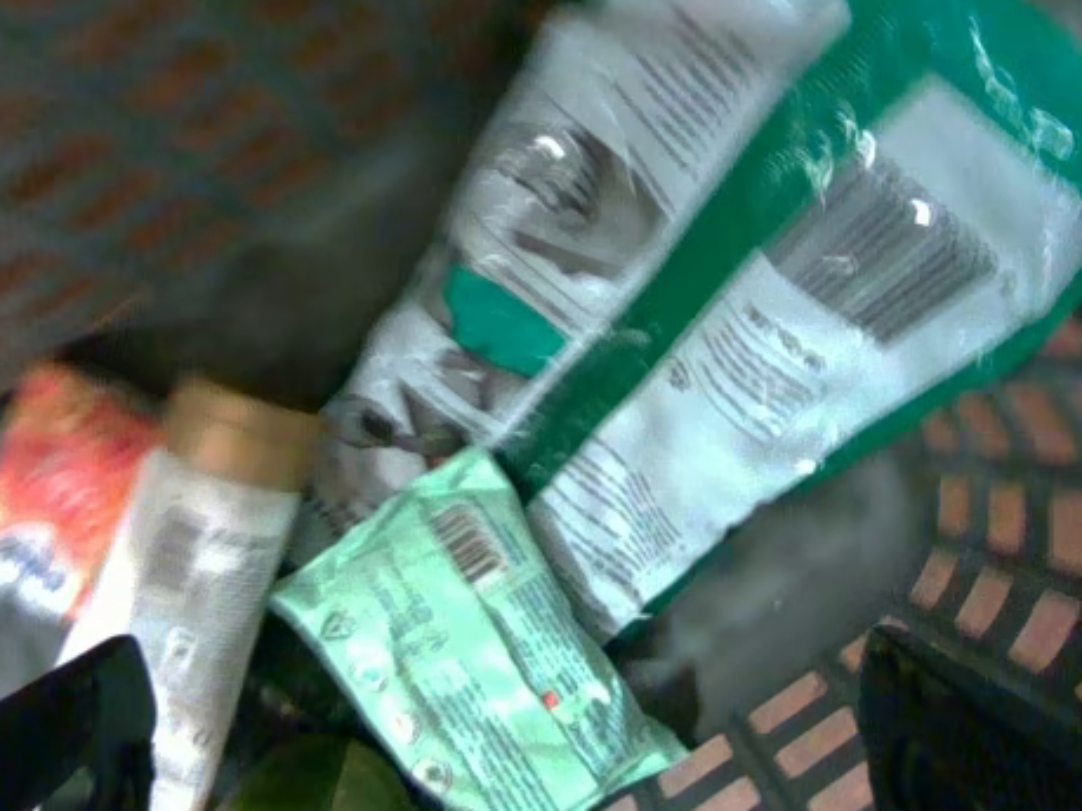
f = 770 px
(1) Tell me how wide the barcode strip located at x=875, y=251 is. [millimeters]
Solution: 35 millimeters
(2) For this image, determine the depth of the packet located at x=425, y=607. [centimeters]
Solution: 24.0 centimeters
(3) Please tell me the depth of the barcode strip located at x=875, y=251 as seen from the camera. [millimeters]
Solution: 167 millimeters
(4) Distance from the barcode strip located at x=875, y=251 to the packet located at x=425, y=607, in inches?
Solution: 6.3 inches
